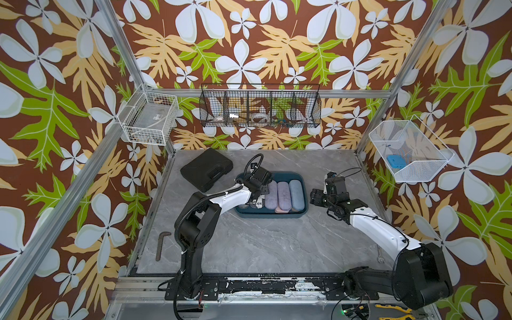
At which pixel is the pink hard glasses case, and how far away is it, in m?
(278, 210), 0.935 m
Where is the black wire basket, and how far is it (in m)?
(226, 105), 0.978 m
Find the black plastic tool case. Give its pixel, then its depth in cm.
(206, 168), 107.0 cm
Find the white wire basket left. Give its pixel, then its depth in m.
(148, 118), 0.864 m
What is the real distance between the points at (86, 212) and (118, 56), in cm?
62.4
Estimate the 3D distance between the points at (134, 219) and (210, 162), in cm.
45.0
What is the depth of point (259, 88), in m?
0.95
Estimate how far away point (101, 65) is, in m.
0.69
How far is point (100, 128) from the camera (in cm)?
68.6
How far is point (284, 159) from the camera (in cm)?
119.7
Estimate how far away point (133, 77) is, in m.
0.87
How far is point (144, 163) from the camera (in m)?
0.98
